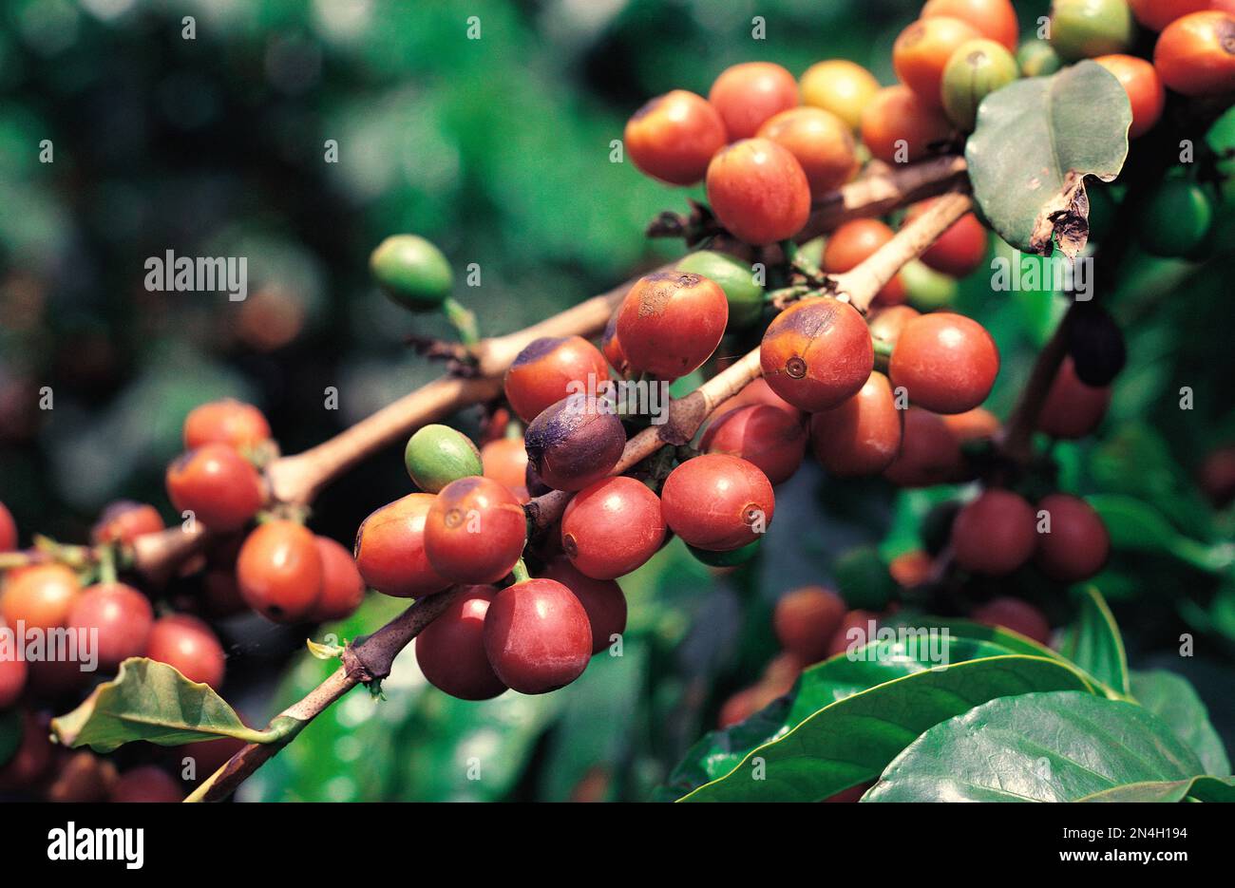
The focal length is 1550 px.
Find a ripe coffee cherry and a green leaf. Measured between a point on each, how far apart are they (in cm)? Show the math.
Ripe coffee cherry: pixel (816, 353), depth ≈ 19.5 cm
Green leaf: pixel (1036, 752), depth ≈ 20.7 cm
Difference in the image plane ≈ 6.1 cm
Depth difference = 20.7 - 19.5 = 1.2 cm
Straight-line distance = √(difference in the image plane² + depth difference²) = √(6.1² + 1.2²) = 6.2 cm
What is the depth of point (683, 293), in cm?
19.7
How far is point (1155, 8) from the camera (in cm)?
22.3
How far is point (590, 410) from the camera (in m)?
0.193
